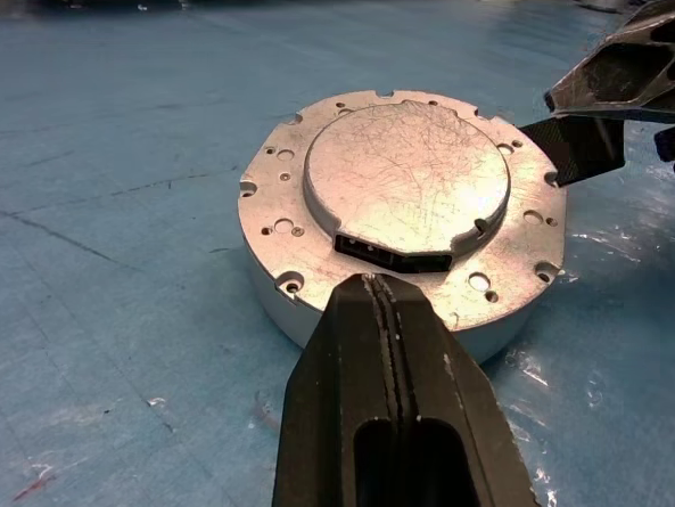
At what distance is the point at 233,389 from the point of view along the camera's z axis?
0.130 m

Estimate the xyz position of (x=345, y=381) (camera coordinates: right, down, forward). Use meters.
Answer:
(0.001, 0.017, 0.060)

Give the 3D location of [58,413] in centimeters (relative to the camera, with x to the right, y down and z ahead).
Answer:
(-7.5, 4.3, 11.8)

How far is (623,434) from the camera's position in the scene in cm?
13.3

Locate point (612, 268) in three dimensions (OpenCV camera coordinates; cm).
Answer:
(12.4, 0.7, 19.9)

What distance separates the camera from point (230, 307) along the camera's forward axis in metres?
0.154

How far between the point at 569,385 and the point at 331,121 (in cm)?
11.6

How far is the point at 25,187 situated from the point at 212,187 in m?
0.084

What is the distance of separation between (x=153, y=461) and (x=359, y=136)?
106 mm

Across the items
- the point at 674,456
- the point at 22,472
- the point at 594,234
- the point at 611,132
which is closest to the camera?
the point at 22,472

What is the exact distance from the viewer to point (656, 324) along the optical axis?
0.570 feet

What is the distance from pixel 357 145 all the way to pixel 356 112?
17 mm

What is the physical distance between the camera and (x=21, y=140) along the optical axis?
0.767ft

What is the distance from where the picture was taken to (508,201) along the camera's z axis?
0.127 meters

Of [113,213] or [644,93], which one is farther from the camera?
[113,213]

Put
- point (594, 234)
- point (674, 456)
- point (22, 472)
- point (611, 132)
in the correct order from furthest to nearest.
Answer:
1. point (594, 234)
2. point (611, 132)
3. point (674, 456)
4. point (22, 472)

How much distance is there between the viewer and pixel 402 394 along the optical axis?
0.062 meters

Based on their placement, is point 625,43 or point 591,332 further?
point 591,332

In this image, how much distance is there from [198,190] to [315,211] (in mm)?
107

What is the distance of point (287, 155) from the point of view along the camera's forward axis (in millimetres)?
143

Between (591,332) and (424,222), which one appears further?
(591,332)

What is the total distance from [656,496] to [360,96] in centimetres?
15.0

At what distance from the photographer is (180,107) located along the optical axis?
0.289m
